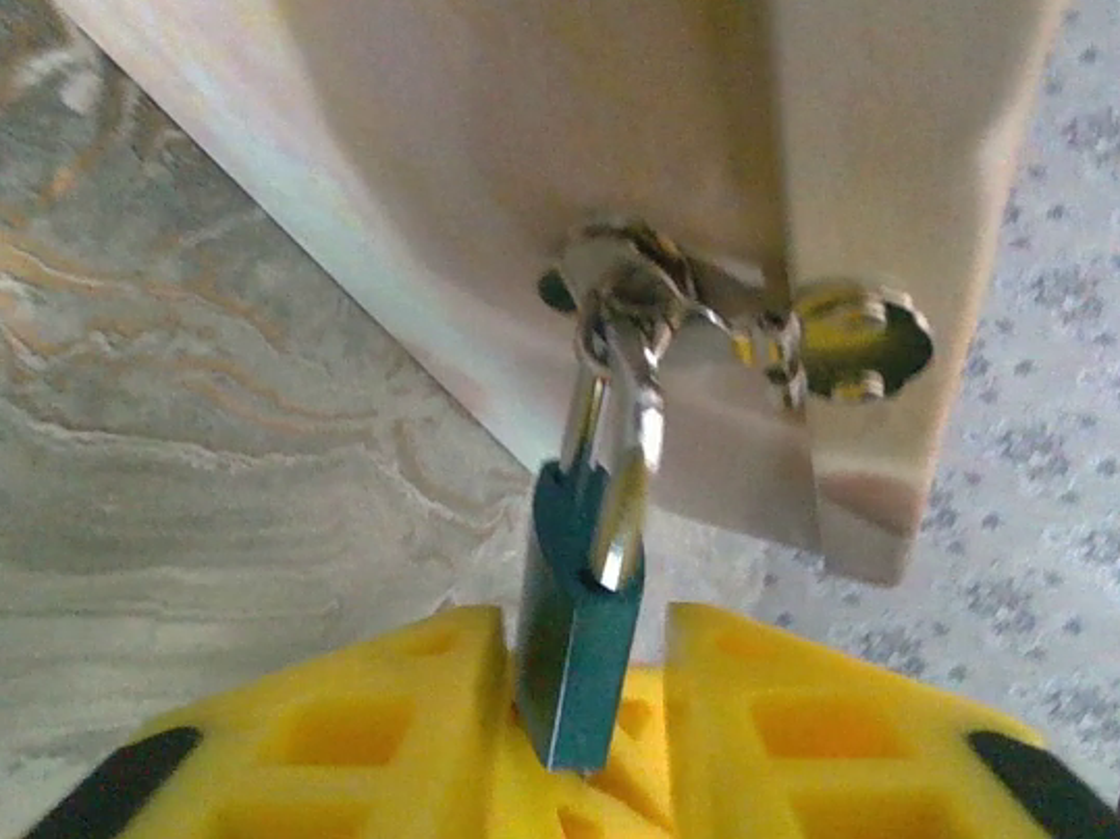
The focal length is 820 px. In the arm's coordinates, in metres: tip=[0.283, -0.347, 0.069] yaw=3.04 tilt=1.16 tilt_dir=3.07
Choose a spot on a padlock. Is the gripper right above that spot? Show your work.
Padlock: at (576, 624)
Spot straight below the gripper: (232, 533)
Offset right in the image ≈ -0.009 m, after correcting for the viewing angle (in raw pixels, the point is right of the landing spot)
Offset up in the image ≈ 0.014 m, after correcting for the viewing angle (in raw pixels, the point is below the landing spot)
Image right, in the arm's axes = (cos(yaw), sin(yaw)) = (cos(3.04), sin(3.04)) = (-0.995, 0.101)
Image up, in the arm's axes = (-sin(yaw), cos(yaw)) = (-0.101, -0.995)
Move = offset right * image right + offset up * image up = -0.009 * (-0.995, 0.101) + 0.014 * (-0.101, -0.995) = (0.008, -0.015) m
Target = tip + move = (0.283, -0.347) + (0.008, -0.015) = (0.291, -0.362) m
Distance to move = sqrt(0.008^2 + (-0.015)^2) = 0.017 m
Lined up (within 0.02 m)? 0.017 < 0.02, so yes
